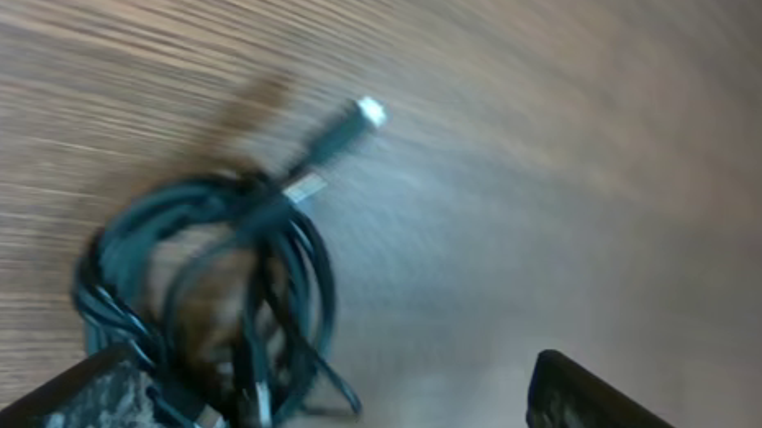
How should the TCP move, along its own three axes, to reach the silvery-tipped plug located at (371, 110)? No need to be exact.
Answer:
11 mm right, 12 mm up and 114 mm forward.
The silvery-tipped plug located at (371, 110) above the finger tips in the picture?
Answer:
Yes.
